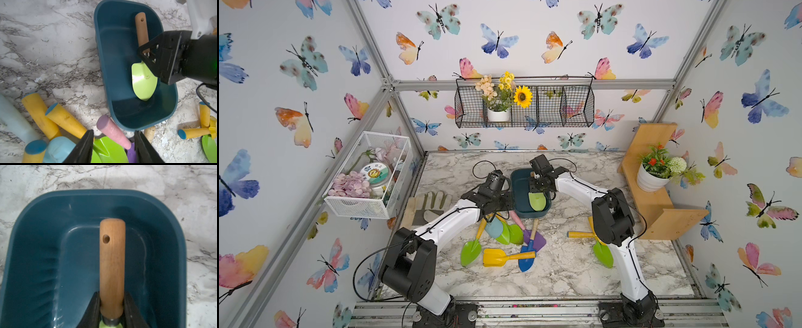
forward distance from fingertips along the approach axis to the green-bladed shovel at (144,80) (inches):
5.5
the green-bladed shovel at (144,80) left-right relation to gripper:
right
